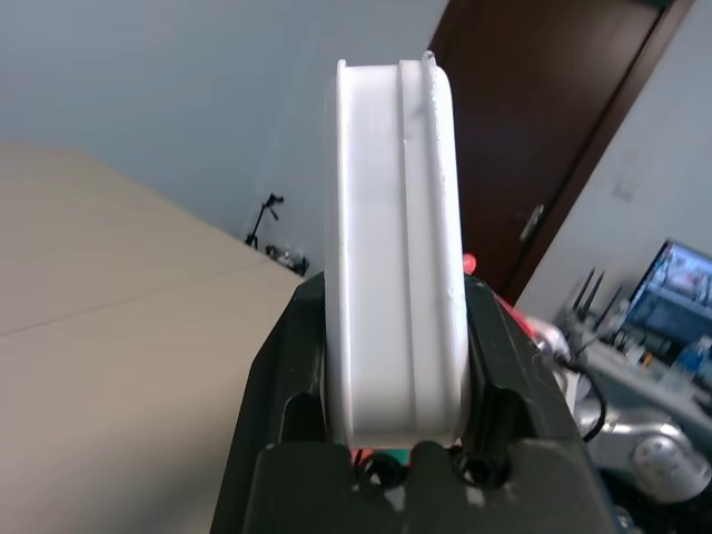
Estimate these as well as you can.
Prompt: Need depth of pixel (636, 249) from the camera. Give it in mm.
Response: I'd estimate 2201 mm.

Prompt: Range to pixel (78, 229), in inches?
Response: It's roughly 25 in from the lens.

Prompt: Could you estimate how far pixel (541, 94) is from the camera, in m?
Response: I'd estimate 2.21 m.

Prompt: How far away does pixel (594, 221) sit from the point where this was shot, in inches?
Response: I'd say 89 in.

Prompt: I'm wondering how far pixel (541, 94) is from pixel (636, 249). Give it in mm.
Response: 923 mm or so.

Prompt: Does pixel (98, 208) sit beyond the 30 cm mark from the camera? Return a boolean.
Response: true

